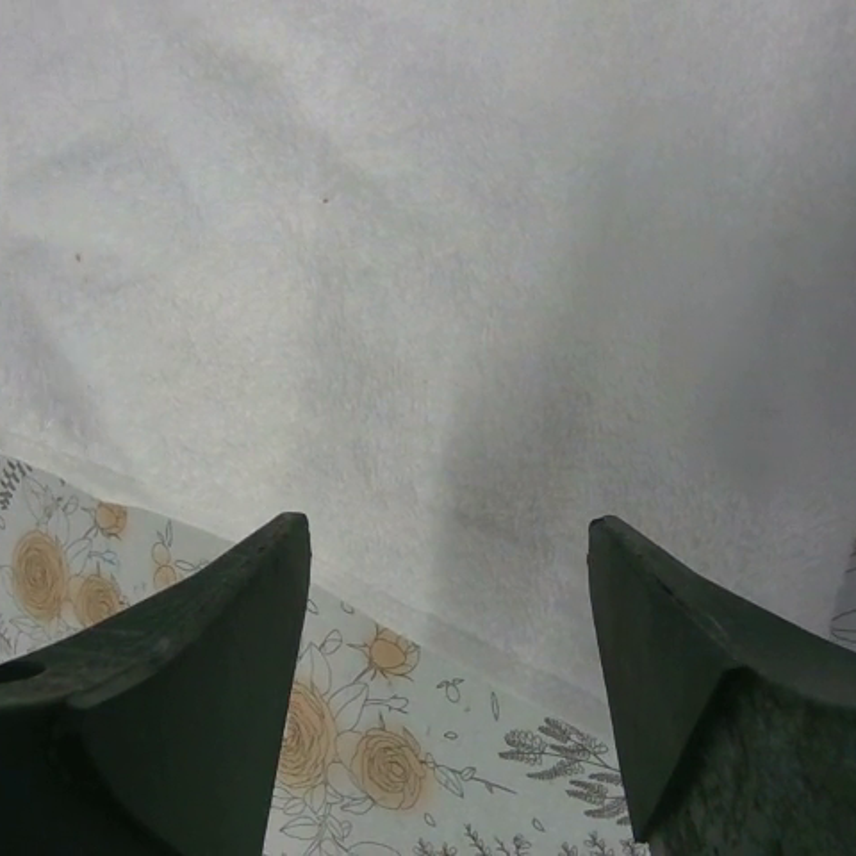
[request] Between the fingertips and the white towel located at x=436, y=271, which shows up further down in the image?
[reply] the fingertips
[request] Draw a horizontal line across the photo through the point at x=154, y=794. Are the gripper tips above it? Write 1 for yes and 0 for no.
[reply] 1
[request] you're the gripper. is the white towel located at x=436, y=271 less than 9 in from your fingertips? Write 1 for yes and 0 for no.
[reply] 1
